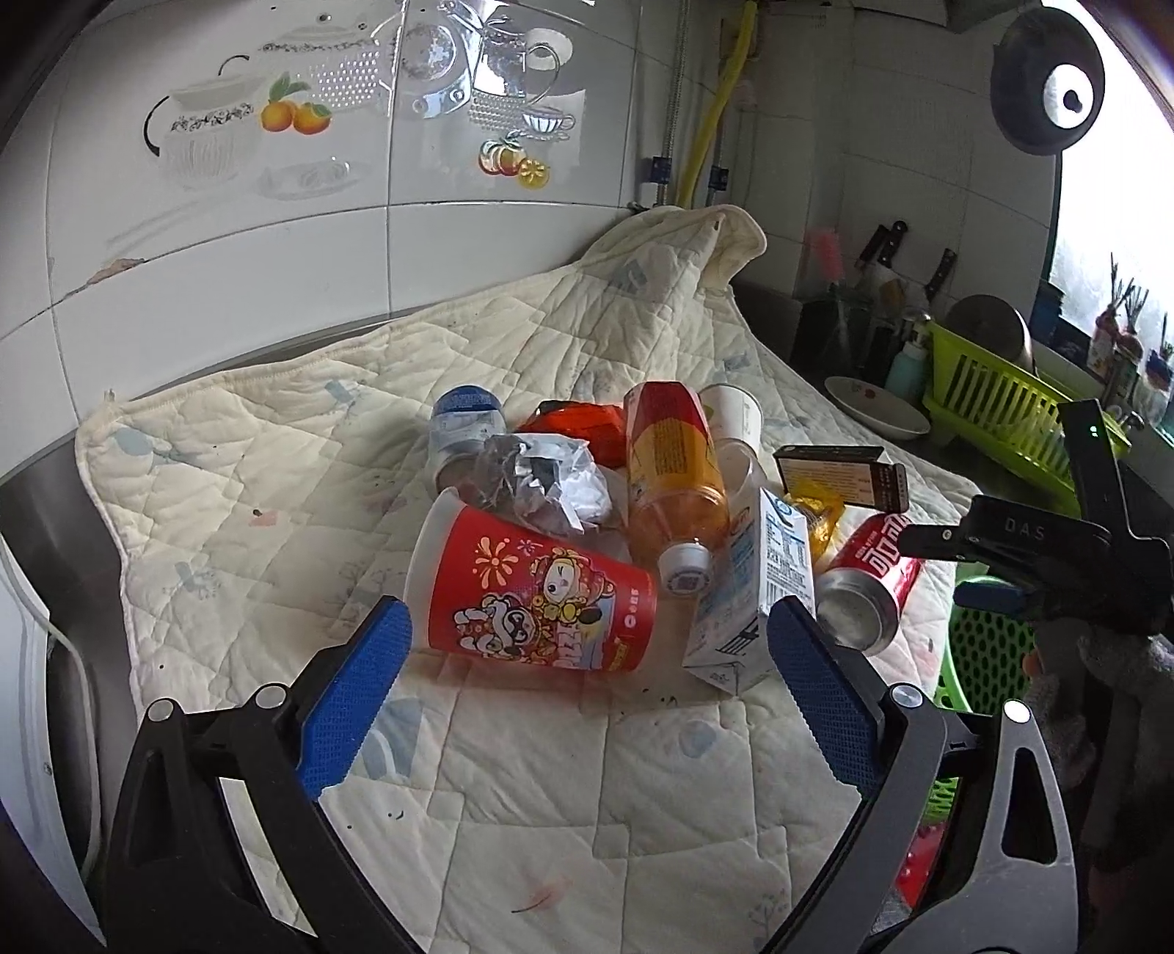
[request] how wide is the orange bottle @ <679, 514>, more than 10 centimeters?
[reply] No
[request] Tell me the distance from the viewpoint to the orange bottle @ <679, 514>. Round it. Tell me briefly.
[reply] Depth: 26 centimeters.
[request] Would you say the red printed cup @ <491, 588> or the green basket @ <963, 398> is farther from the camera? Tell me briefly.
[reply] Probably the green basket.
